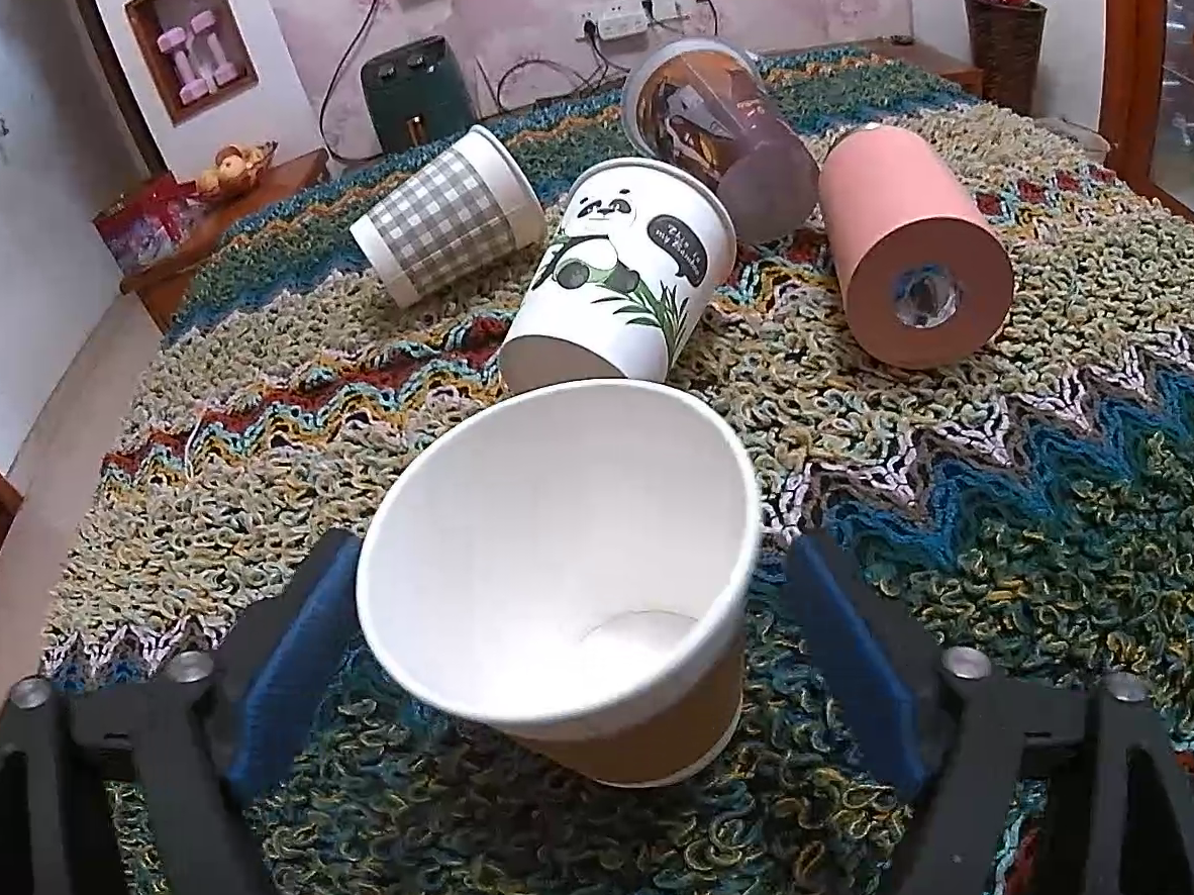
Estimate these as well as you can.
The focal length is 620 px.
**Scanning the photo bottom row first and moving up, which gets encountered earlier, the green appliance located at <413, 95> or the panda cup located at <620, 281>?**
the panda cup

**With pixel x increasing to the right, is the green appliance located at <413, 95>'s x-coordinate minus the image centre's x positive or negative?**
negative

**Suppose wrapping paper unrolled sideways across the frame reached the green appliance located at <413, 95> first and the dark printed cup located at <710, 141> second. Which edge, right or left, did it start at?**
left

**If the brown sleeve located at <665, 743> and the grey checked cup located at <441, 227> were packed in a box in reverse order from how the photo shows them, which side would the grey checked cup located at <441, 227> be on, left or right?**
right

**If the pink tumbler located at <912, 247> and the green appliance located at <413, 95> were lined up directly in front of the lens without changing how far each is from it, which would stay fully visible, the pink tumbler located at <912, 247> or the green appliance located at <413, 95>?**
the pink tumbler

